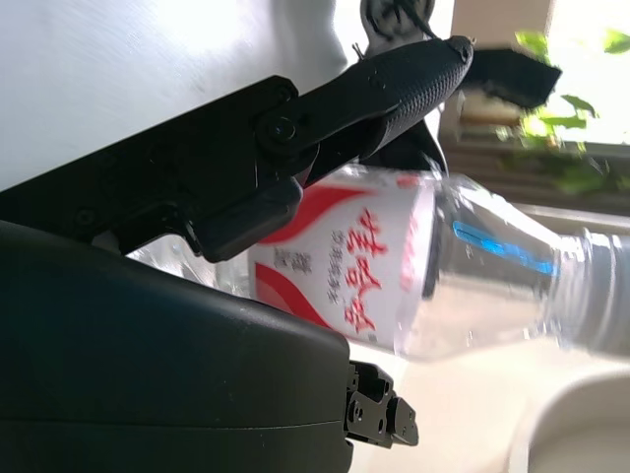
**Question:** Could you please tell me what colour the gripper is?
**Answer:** Black

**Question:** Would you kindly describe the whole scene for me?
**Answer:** A black gripper is at a clear plastic bottle with a white and red label bearing Chinese characters, which appears sideways in the view. A smooth, pale grey surface fills the upper left, and green leaves are visible in bright light at the upper right. A rounded, pale object is partly visible at the lower right.

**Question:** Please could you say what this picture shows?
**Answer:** It shows a close-up of a black mechanical gripper at a clear plastic bottle with a red and white label, with green leaves in the bright background.

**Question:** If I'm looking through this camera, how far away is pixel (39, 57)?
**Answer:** As far as I can tell, pixel (39, 57) is 0.115m from the camera.

